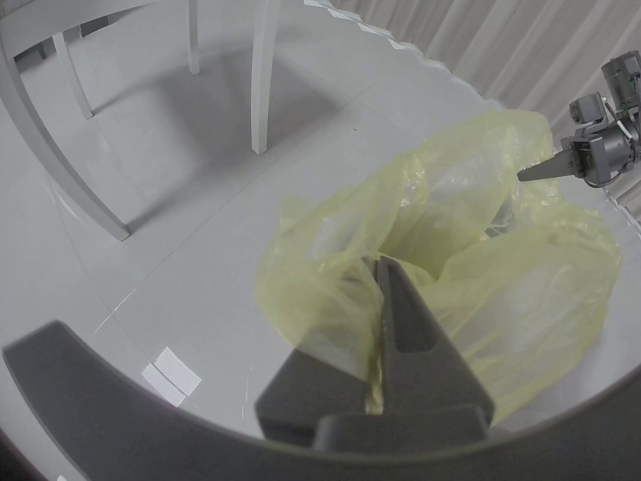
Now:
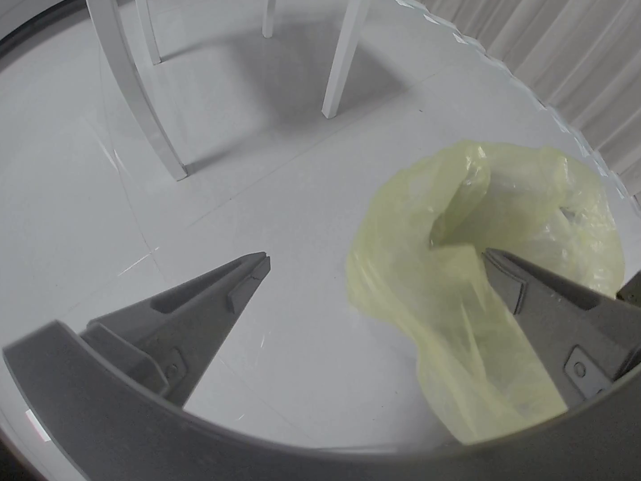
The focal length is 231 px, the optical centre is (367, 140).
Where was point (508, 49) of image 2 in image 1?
[445, 50]
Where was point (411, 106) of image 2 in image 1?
[345, 126]
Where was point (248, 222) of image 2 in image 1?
[192, 273]
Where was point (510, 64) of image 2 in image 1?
[448, 64]
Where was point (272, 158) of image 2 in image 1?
[207, 205]
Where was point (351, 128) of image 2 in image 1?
[283, 161]
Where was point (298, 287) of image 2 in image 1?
[250, 329]
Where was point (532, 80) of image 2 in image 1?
[471, 76]
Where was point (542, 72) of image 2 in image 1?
[480, 68]
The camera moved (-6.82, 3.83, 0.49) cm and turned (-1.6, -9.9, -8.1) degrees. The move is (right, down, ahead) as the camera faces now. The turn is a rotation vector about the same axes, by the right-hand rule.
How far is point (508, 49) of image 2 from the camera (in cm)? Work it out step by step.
In image 1: (445, 50)
Lens distortion: too large to triangulate
Depth ≈ 111.1 cm
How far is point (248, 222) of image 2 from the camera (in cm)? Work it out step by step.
In image 1: (192, 273)
Lens distortion: too large to triangulate
Depth ≈ 34.1 cm
